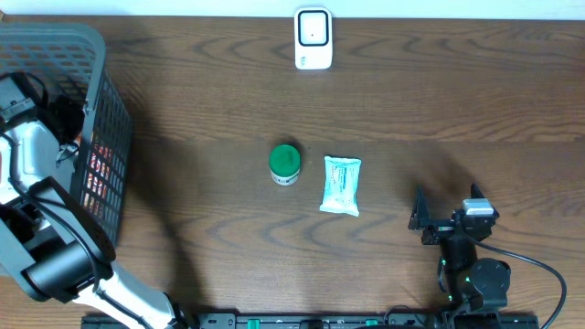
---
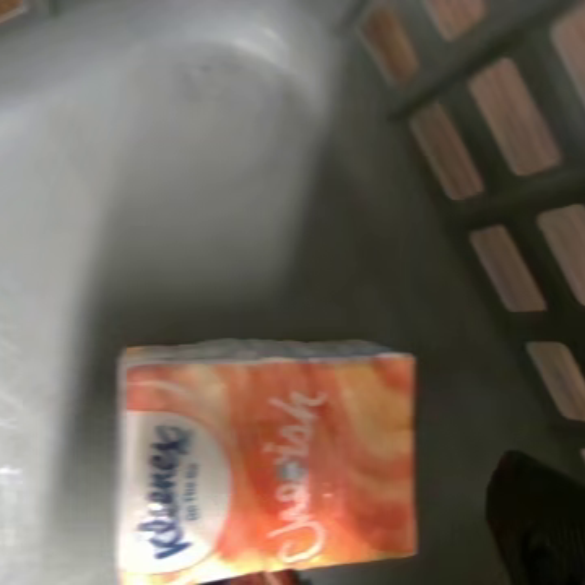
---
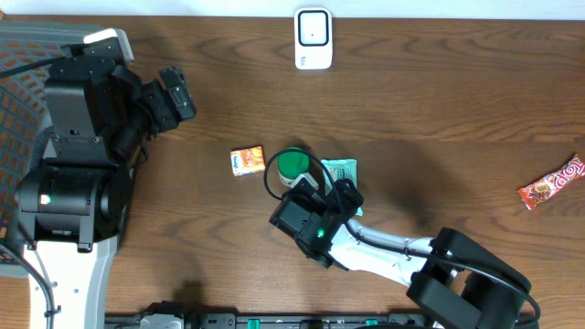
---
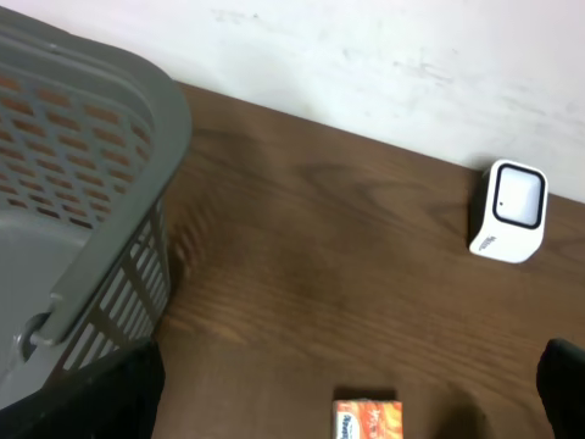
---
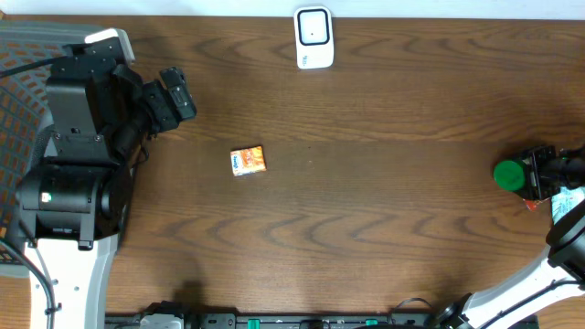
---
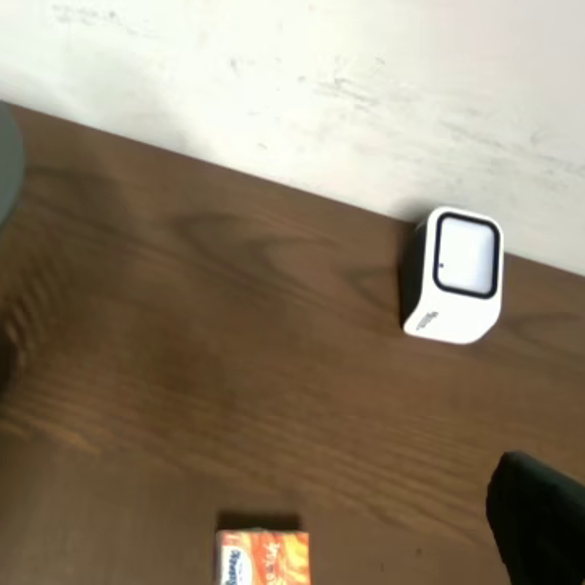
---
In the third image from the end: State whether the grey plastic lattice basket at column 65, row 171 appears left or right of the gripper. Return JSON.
{"result": "left"}
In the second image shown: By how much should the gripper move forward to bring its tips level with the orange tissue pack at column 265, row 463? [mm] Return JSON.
{"result_mm": 22}
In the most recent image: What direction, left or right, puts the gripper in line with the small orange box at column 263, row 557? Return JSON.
{"result": "right"}
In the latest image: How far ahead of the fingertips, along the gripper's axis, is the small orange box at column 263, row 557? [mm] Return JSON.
{"result_mm": 202}
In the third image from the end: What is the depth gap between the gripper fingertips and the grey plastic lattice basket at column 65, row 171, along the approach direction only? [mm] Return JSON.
{"result_mm": 272}
